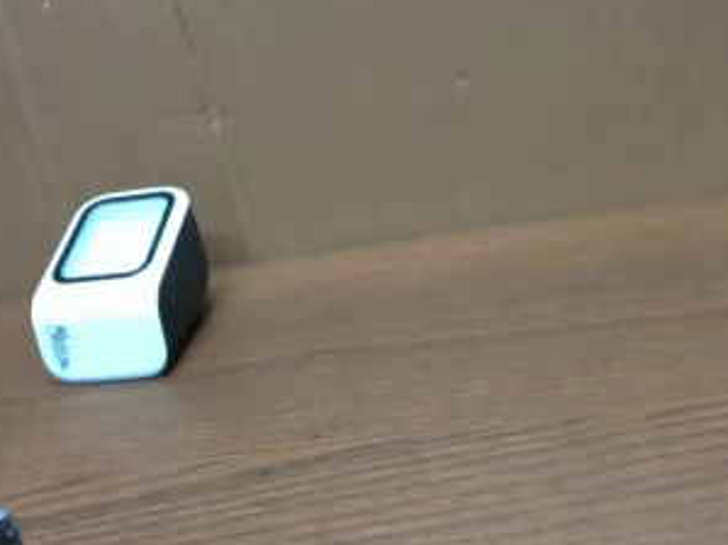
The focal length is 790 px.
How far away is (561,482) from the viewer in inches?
14.02

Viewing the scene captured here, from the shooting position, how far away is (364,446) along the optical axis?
16.13 inches

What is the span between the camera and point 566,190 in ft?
1.996

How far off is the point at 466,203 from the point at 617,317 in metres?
0.188

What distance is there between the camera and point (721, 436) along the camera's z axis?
0.360 meters

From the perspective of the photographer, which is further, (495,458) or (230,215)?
(230,215)

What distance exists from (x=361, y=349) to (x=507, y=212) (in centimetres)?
19.6

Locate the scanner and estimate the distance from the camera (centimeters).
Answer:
(122, 288), 50.2 centimeters

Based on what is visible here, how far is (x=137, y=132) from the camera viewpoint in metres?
0.624

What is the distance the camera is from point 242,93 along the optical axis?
1.975ft

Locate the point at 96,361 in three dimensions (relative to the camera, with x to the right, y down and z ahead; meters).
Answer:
(-0.171, 0.057, 0.515)

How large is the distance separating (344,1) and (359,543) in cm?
38.2

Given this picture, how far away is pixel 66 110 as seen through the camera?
62.3 cm

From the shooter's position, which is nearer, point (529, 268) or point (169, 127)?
point (529, 268)

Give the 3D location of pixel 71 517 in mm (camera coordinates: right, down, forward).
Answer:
(-147, 124, 407)

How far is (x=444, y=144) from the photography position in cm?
60.3

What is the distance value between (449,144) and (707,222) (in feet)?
0.647

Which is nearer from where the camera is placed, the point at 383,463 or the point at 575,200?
the point at 383,463
